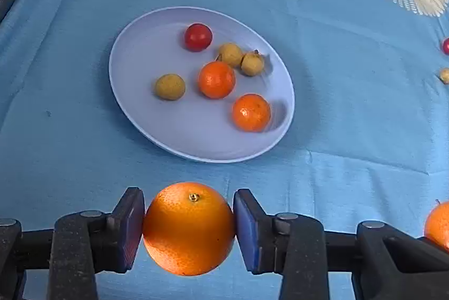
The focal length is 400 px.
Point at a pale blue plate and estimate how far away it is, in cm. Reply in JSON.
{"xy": [194, 127], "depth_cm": 37.9}
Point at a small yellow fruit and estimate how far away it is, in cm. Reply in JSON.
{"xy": [168, 86], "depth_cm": 37.8}
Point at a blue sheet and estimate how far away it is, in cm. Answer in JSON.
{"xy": [380, 141], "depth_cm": 43.2}
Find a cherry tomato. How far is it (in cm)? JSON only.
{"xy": [197, 35], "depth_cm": 42.4}
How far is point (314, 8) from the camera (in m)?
0.538
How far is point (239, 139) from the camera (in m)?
0.381
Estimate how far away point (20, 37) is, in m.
0.385
